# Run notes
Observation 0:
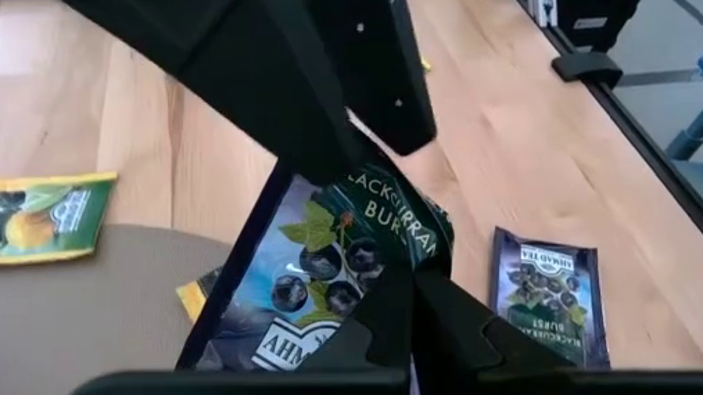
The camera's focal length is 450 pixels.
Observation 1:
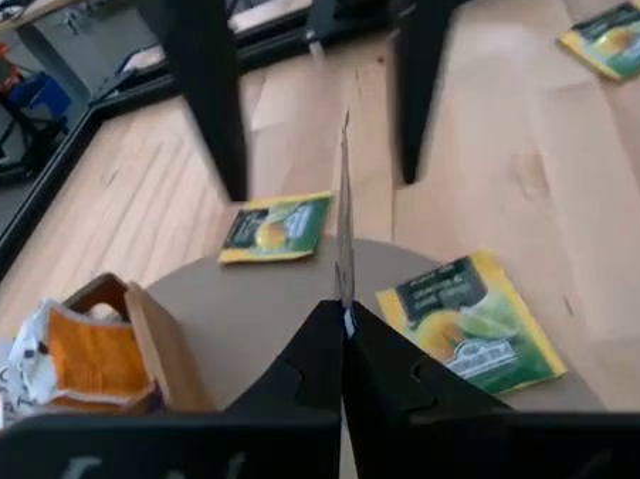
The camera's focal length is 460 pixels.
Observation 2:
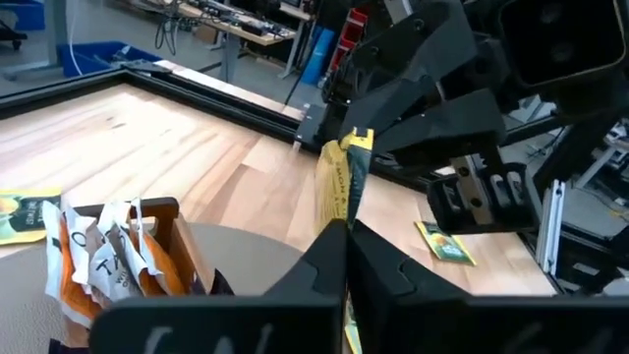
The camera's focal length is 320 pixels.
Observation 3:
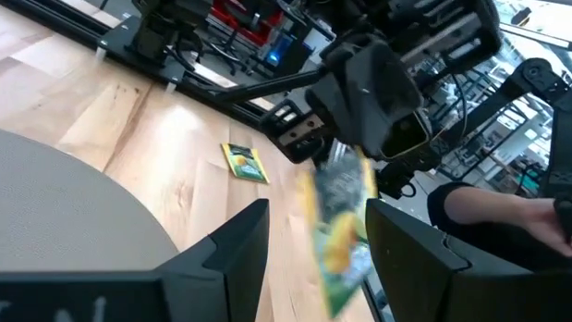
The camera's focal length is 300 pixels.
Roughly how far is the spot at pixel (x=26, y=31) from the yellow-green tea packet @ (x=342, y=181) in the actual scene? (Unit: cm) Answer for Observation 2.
Approximately 340.1 cm.
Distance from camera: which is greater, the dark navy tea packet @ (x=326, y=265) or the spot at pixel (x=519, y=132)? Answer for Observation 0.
The spot at pixel (x=519, y=132) is deeper.
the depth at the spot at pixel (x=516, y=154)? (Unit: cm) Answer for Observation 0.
Looks like 32.1 cm.
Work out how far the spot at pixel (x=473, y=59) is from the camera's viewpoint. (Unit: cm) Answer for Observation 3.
Maybe 20.4 cm.
